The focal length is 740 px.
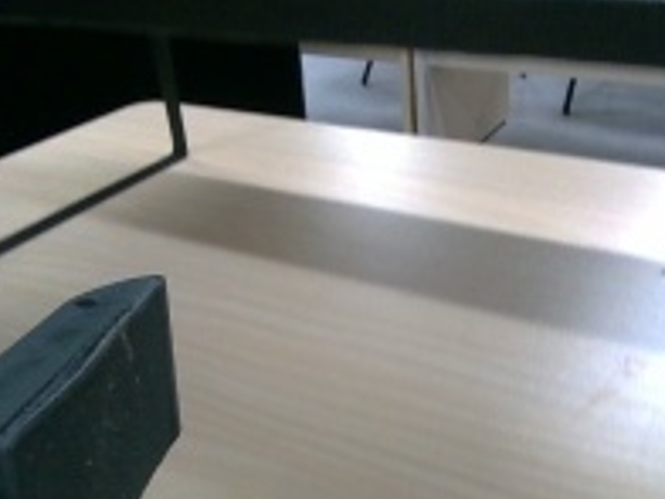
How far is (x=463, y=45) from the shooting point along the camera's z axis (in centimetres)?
14.9

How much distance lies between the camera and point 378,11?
15.7 cm

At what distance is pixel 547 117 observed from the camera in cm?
208.1

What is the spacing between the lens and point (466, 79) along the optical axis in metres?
1.73

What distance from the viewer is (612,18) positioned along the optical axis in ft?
0.43

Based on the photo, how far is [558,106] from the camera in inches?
84.68
